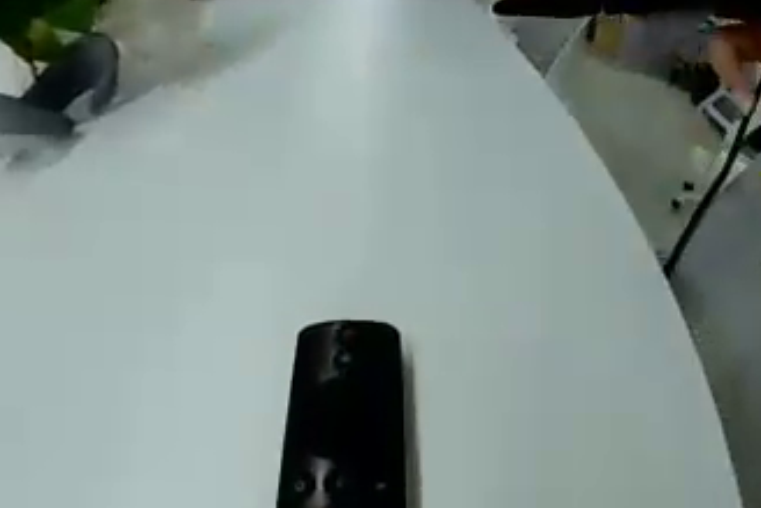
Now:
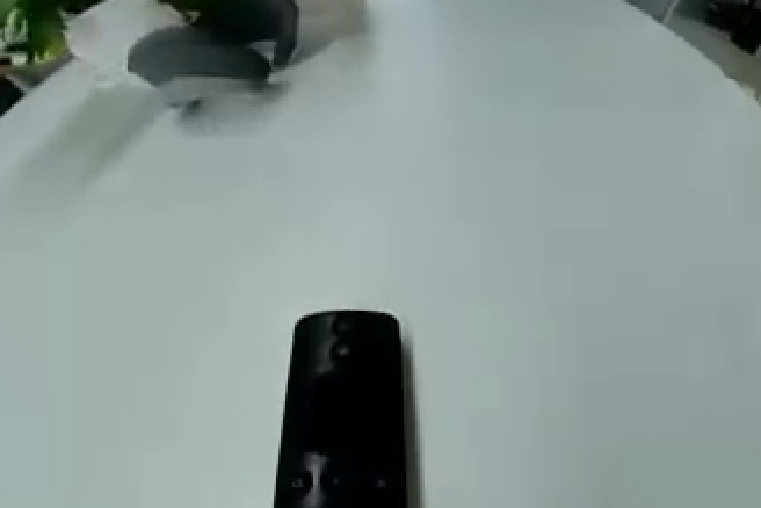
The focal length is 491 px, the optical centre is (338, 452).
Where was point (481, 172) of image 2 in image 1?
[144, 213]
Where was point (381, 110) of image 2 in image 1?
[123, 157]
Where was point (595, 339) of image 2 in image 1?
[126, 360]
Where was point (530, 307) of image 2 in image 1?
[92, 334]
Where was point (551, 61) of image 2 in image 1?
[324, 93]
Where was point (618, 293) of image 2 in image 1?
[177, 316]
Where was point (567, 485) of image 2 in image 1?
[41, 483]
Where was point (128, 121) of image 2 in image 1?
out of view
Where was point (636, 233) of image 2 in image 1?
[245, 255]
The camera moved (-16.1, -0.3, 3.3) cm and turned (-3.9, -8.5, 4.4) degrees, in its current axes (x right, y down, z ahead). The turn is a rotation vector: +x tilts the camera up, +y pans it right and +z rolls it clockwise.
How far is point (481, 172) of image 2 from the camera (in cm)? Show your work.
In image 1: (144, 213)
Lens distortion: too large to triangulate
Depth by eye: about 21.7 cm
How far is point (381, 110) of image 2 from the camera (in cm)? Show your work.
In image 1: (123, 157)
Lens distortion: too large to triangulate
Depth by eye: about 26.3 cm
